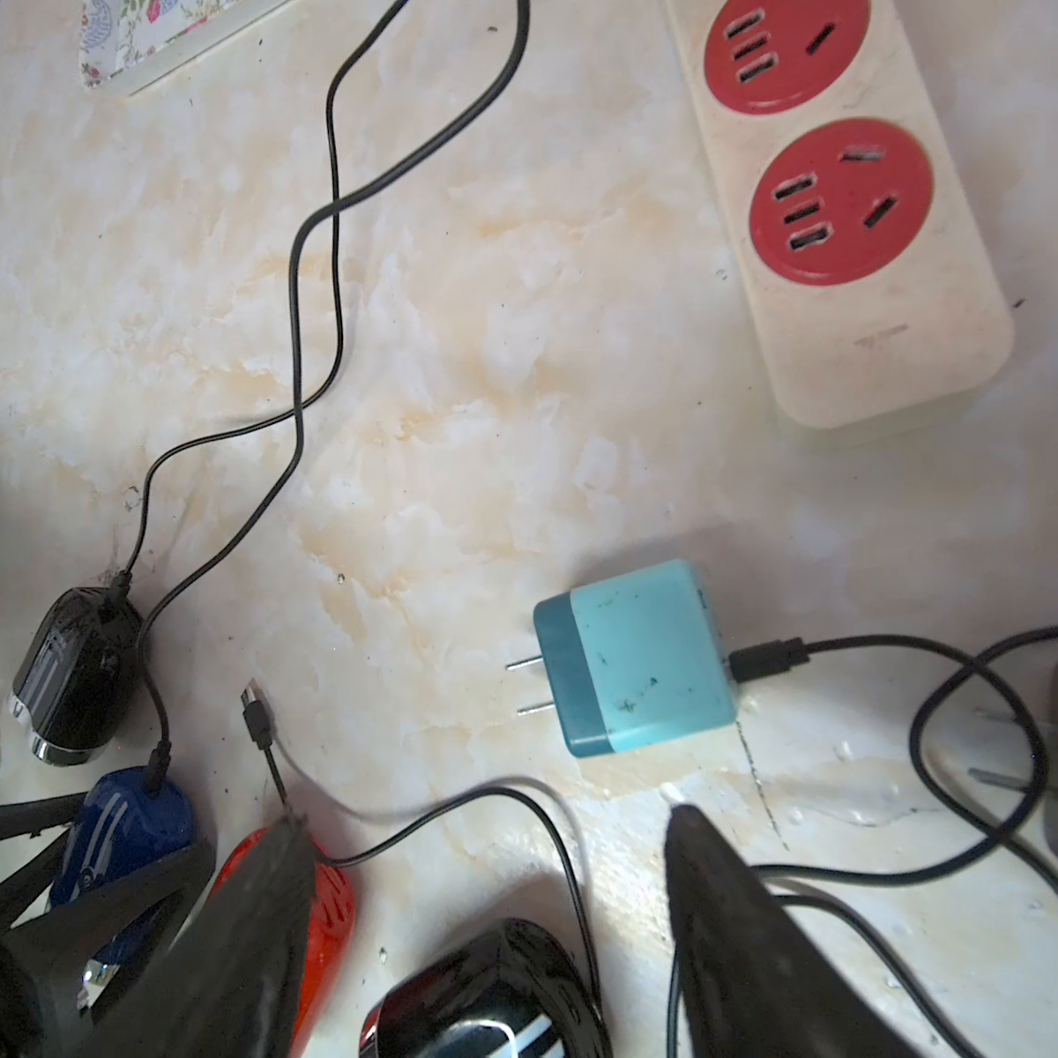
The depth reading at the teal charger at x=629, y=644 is 15.7 centimeters.
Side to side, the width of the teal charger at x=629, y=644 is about 4.6 centimeters.
